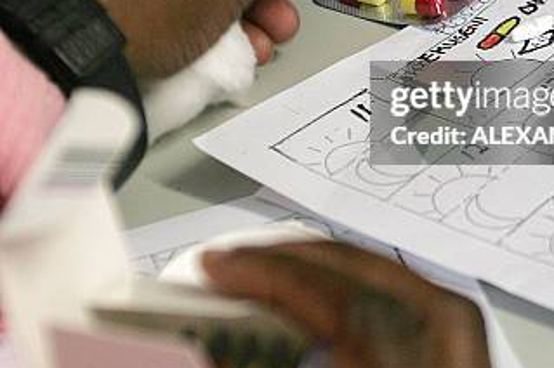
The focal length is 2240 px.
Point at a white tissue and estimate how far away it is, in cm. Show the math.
Location: (200, 84)
Endpoints: (146, 122), (250, 47)
Size in the image = sqrt((250 - 146)**2 + (122 - 47)**2) = 128 px
Physical size ~ 3.7 cm
Depth = focal length * physical size / size in the image = 2240 * 3.7 / 128 = 64.8 cm
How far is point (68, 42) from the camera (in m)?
0.606
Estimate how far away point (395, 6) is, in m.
0.690
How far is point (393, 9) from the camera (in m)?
0.689
